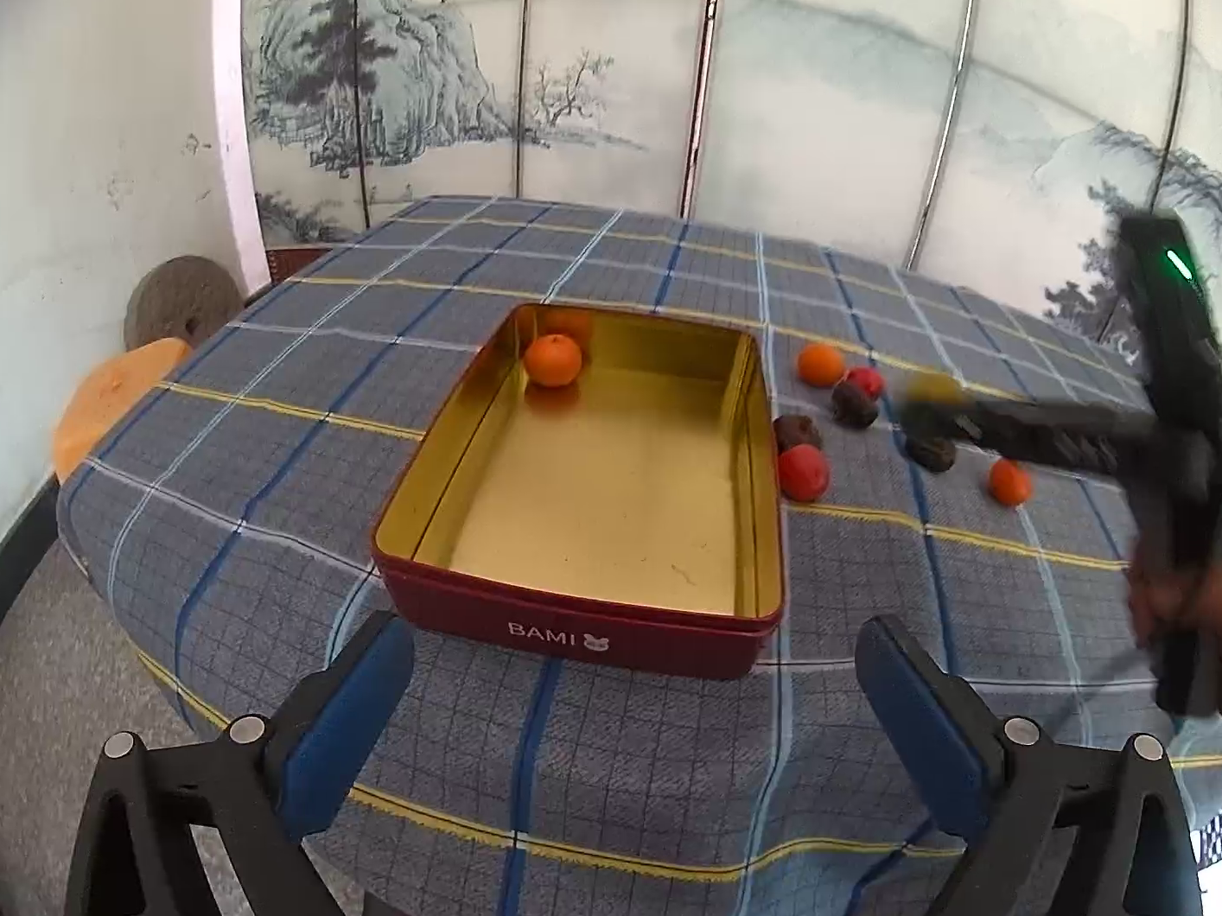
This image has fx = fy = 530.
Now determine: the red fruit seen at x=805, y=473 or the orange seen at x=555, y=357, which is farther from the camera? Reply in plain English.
Comparing how far the red fruit seen at x=805, y=473 and the orange seen at x=555, y=357 are from the camera, the farther is the orange.
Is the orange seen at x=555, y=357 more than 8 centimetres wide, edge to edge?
Nope
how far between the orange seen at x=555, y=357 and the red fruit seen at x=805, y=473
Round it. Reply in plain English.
The Euclidean distance from the orange seen at x=555, y=357 to the red fruit seen at x=805, y=473 measures 18 centimetres.
